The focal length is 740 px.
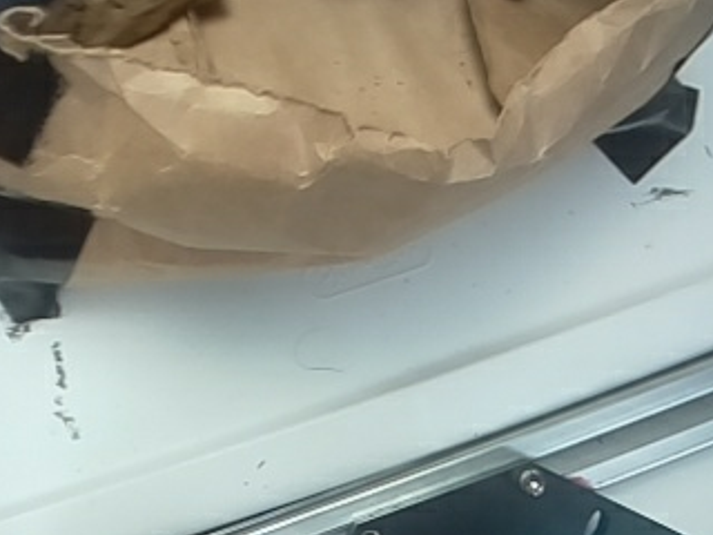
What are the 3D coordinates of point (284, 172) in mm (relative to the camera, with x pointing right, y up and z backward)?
(-14, 19, -146)

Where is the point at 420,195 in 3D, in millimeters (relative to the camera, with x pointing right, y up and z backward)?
(12, 14, -148)

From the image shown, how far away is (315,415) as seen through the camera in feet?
0.87

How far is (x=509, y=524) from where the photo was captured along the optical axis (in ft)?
0.83

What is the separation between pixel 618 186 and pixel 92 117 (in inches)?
8.34

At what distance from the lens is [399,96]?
291 mm

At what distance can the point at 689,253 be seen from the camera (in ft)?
0.96

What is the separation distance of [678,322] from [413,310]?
0.10 metres

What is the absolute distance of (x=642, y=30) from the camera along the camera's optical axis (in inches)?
6.39

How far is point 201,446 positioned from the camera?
25.8 cm

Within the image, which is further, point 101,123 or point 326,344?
point 326,344

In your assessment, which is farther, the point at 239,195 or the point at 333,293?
the point at 333,293

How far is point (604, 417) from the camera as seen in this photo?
0.28 meters

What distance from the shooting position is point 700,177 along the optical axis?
0.30 metres

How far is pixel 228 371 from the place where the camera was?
0.866ft

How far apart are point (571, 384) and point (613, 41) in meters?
0.15

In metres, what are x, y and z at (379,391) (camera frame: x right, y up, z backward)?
(0.009, -0.045, -0.270)

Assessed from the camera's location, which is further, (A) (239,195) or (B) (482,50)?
(B) (482,50)

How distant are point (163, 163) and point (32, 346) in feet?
0.47

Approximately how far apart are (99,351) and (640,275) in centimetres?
20.3

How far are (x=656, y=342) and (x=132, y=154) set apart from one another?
214 mm
